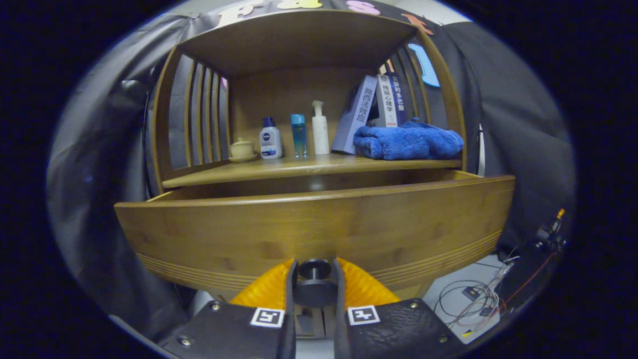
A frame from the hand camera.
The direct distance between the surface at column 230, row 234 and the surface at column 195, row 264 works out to eight centimetres.
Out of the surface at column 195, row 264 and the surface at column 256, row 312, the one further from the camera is the surface at column 195, row 264.
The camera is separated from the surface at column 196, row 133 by thirty-six centimetres.
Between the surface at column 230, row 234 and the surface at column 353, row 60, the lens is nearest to the surface at column 230, row 234.
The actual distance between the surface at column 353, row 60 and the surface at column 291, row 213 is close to sixty-one centimetres.
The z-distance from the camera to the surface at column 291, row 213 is fourteen centimetres.
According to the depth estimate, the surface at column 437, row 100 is sixty centimetres from the camera.
